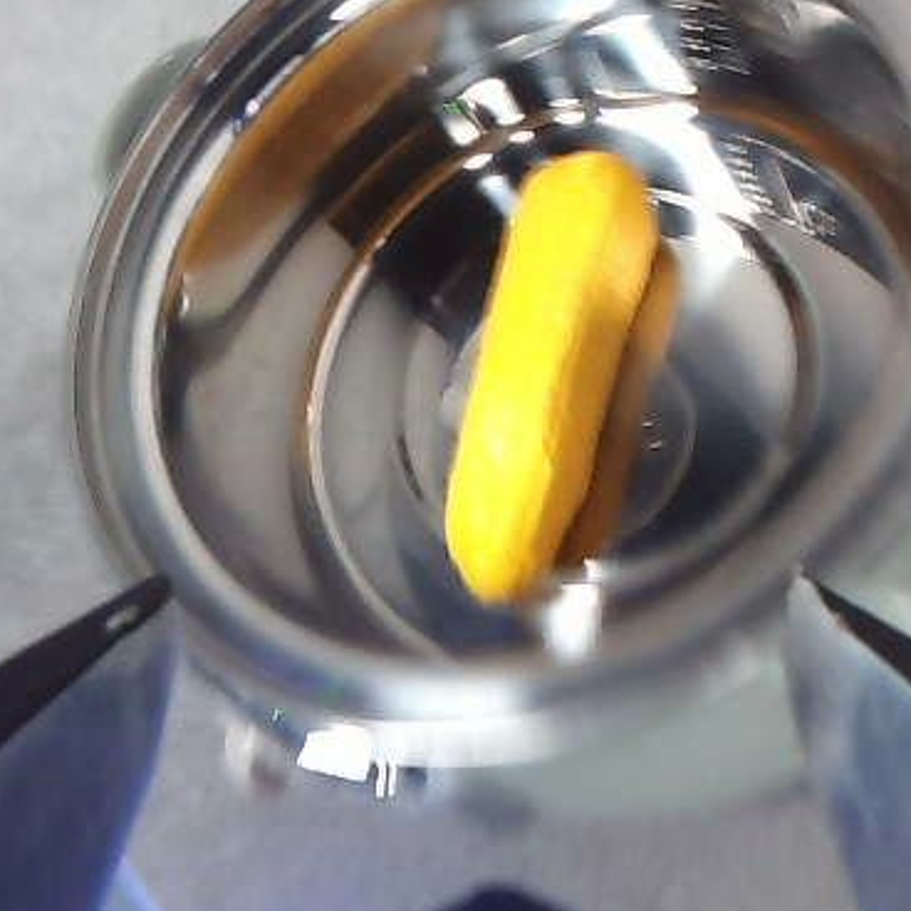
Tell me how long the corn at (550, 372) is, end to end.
13.1 cm

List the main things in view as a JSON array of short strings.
["shiny metal container", "elongated yellow object", "gripper fingers", "grey surface"]

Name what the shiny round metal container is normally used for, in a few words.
Holding food or liquids

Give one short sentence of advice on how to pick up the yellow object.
Grip it across its narrow sides and lift it straight up, clear of the metal rim.

